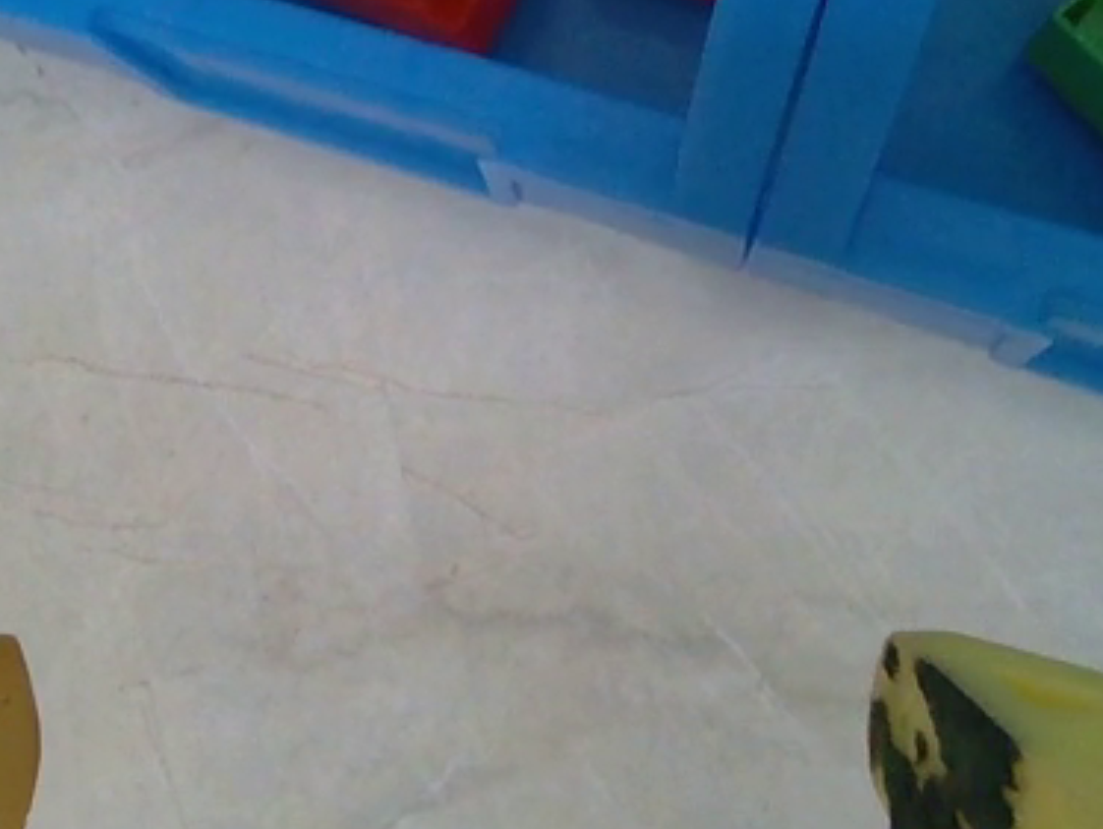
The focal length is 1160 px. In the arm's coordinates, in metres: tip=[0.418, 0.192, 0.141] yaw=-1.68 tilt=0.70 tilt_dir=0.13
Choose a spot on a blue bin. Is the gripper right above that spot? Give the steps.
Blue bin: at (269, 54)
Spot straight below the gripper: (580, 595)
Gap right in the picture ≈ -0.042 m
Gap up in the picture ≈ 0.086 m
Picture right, in the arm's axes = (cos(yaw), sin(yaw)) = (cos(-1.68), sin(-1.68)) = (-0.109, -0.994)
Picture up, in the arm's axes = (-sin(yaw), cos(yaw)) = (0.994, -0.109)
Move = gap right × picture right + gap up × picture up = -0.042 × (-0.109, -0.994) + 0.086 × (0.994, -0.109) = (0.090, 0.032) m
Goal = tip + move = (0.418, 0.192) + (0.090, 0.032) = (0.508, 0.224) m
Distance to move = √(0.090² + 0.032²) = 0.096 m
Lined up (within 0.02 m)? 0.096 ≥ 0.02, so no
